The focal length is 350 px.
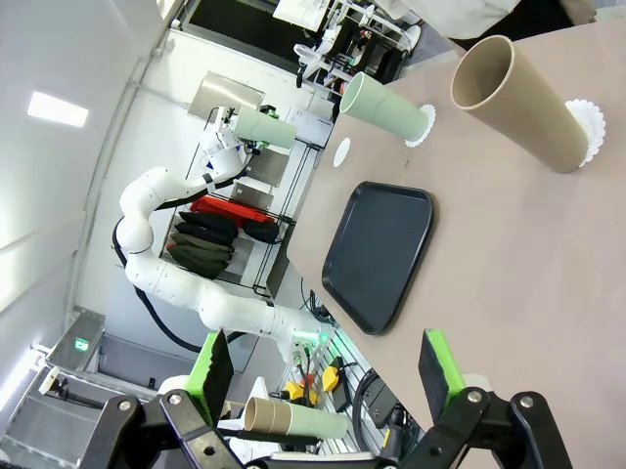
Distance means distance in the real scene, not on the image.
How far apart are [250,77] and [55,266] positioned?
3230 mm

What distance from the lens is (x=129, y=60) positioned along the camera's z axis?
3.25 meters

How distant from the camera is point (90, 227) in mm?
3869

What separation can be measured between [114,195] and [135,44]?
6.208 feet

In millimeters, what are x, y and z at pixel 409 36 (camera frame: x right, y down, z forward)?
(868, -1913, 2762)

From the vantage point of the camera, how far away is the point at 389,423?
67.1cm

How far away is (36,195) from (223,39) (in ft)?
9.67

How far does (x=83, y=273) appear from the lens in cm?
406.0

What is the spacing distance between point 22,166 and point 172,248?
2119mm

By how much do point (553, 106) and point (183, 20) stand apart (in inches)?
190.73

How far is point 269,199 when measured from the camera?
14.587ft

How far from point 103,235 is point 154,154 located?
4.105ft

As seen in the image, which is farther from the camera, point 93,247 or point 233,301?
point 93,247

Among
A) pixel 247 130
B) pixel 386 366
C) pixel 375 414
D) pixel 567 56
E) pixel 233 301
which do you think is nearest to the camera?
pixel 567 56

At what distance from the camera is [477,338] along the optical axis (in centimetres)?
38.5

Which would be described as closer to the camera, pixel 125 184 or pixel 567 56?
pixel 567 56

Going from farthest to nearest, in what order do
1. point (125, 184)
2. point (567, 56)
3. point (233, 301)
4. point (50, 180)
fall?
1. point (125, 184)
2. point (50, 180)
3. point (233, 301)
4. point (567, 56)

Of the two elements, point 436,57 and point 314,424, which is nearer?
point 314,424

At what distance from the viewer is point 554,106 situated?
263 mm

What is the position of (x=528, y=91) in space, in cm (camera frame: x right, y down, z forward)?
(18.6, -13.4, 24.7)

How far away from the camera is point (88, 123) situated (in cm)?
295.6

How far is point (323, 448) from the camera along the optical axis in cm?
81.2

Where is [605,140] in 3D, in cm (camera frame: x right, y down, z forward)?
(31.5, -11.4, 27.6)
